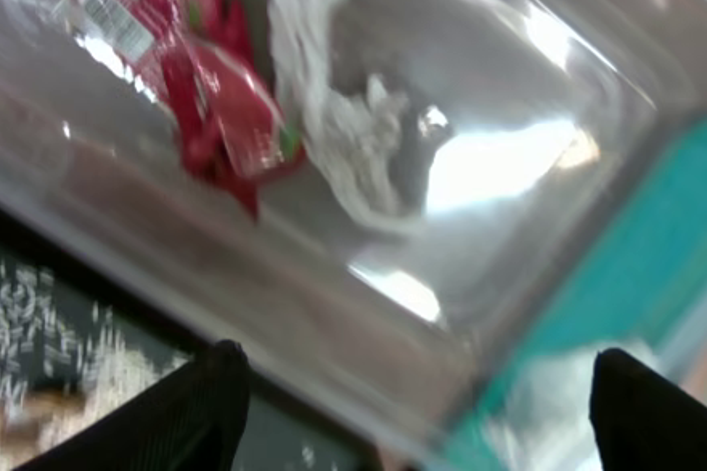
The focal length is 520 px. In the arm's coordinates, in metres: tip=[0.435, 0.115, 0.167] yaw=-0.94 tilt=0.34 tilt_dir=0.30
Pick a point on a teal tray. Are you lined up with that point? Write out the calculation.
Teal tray: at (651, 269)
Going straight down, the gripper lands at: (384, 212)
Offset right in the image ≈ 0.140 m
Offset up in the image ≈ -0.034 m
Image right, in the arm's axes = (cos(yaw), sin(yaw)) = (cos(-0.94), sin(-0.94)) = (0.590, -0.808)
Image up, in the arm's axes = (-sin(yaw), cos(yaw)) = (0.808, 0.590)
Move = offset right · image right + offset up · image up = 0.140 · (0.590, -0.808) + (-0.034) · (0.808, 0.590) = (0.055, -0.133) m
Goal = tip + move = (0.435, 0.115) + (0.055, -0.133) = (0.490, -0.018) m
Distance to move = √(0.055² + (-0.133)²) = 0.144 m
Lined up (within 0.02 m)? 0.144 ≥ 0.02, so no
